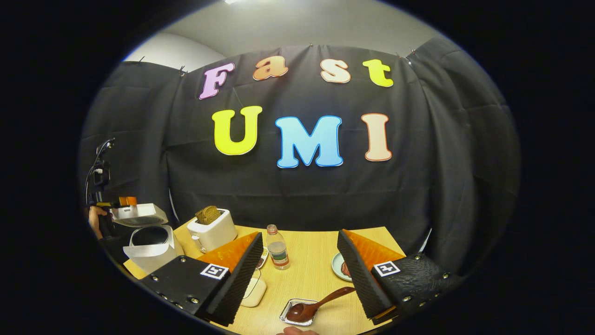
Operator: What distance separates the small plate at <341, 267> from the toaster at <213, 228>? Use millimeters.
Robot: Around 485mm, point to point.
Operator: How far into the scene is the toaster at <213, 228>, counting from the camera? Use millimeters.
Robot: Somewhere near 455mm.
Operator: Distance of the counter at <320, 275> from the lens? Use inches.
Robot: The counter at <320, 275> sits about 14.5in away.
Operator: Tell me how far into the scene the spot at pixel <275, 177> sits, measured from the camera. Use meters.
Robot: 0.752m from the camera.
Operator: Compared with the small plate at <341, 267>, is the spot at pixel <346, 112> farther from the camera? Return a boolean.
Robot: true
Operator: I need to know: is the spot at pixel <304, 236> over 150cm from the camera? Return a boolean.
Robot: false
